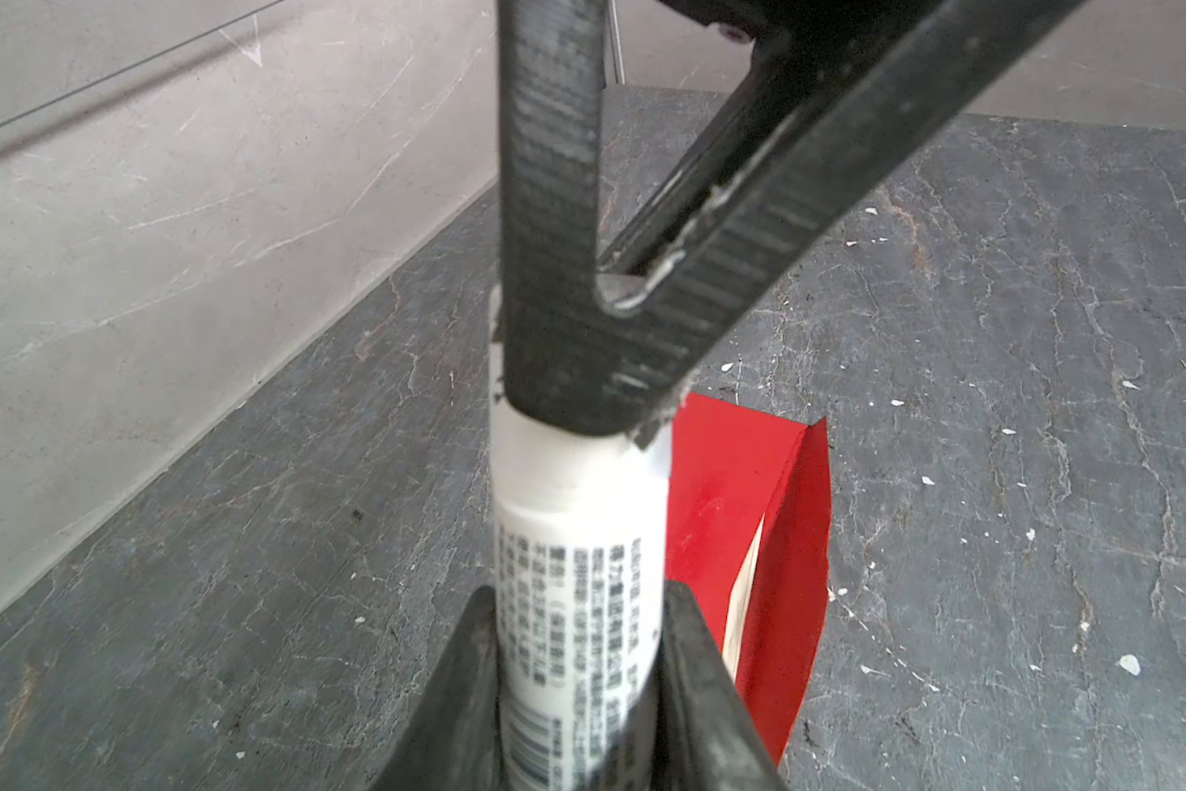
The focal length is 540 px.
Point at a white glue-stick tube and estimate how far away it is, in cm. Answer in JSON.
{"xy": [580, 491], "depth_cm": 6.9}
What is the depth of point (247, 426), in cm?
43.0
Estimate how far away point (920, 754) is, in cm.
22.6
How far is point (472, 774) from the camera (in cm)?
6.9
